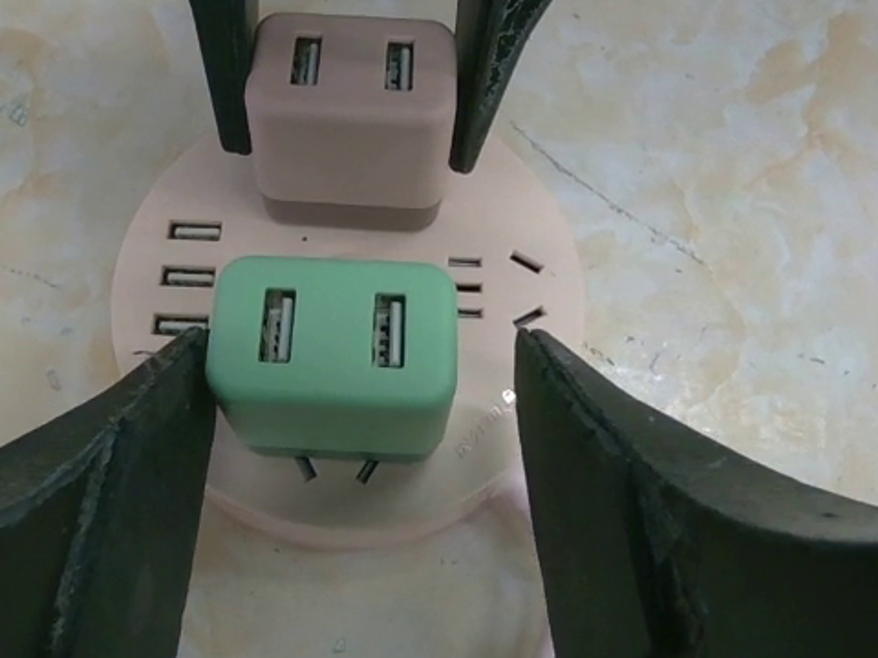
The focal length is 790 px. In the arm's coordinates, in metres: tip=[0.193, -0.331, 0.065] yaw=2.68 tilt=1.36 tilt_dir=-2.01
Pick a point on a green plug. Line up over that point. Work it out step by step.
Green plug: pixel (331, 351)
Where the gripper would land: (364, 349)
Error right in the picture ≈ -0.004 m
Error up in the picture ≈ -0.008 m
Picture right, in the arm's axes = (cos(yaw), sin(yaw)) = (cos(2.68), sin(2.68)) = (-0.895, 0.445)
Picture up, in the arm's axes = (-sin(yaw), cos(yaw)) = (-0.445, -0.895)
Move = error right * picture right + error up * picture up = -0.004 * (-0.895, 0.445) + (-0.008) * (-0.445, -0.895) = (0.007, 0.005) m
New position = tip + move = (0.193, -0.331) + (0.007, 0.005) = (0.200, -0.326) m
Length of the move = sqrt(0.007^2 + 0.005^2) = 0.009 m
Lined up already (within 0.02 m)? 0.009 < 0.02, so yes
